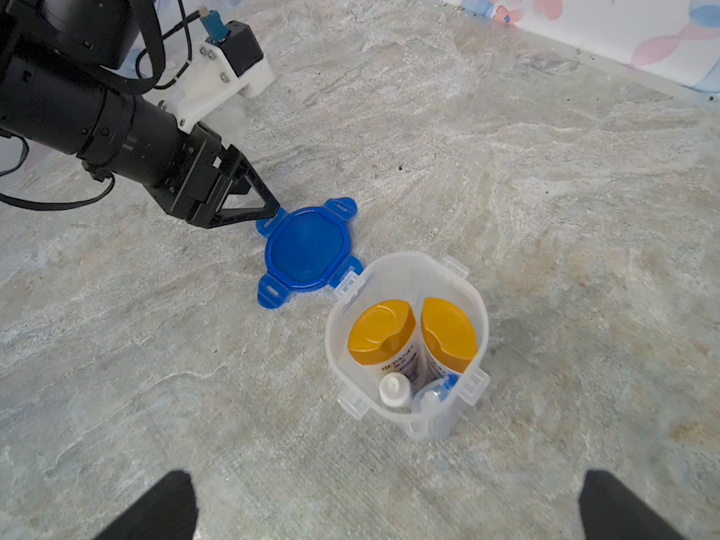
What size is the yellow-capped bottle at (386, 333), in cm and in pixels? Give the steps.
Actual span ≈ 4.3 cm
Opposite edges: (356, 319), (422, 351)
Span in pixels = √((422 - 356)² + (351 - 319)²) = 73 px
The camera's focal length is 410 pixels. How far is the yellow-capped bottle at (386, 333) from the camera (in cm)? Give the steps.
Depth = focal length × actual span / span in pixels = 410 × 4.3 / 73 = 24.2 cm
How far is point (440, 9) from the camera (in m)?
0.553
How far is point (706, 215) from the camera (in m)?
0.362
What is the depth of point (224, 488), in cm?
31.4
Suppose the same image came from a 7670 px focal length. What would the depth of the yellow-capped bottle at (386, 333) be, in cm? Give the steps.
Depth = focal length × actual span / span in pixels = 7670 × 4.3 / 73 = 451.8 cm
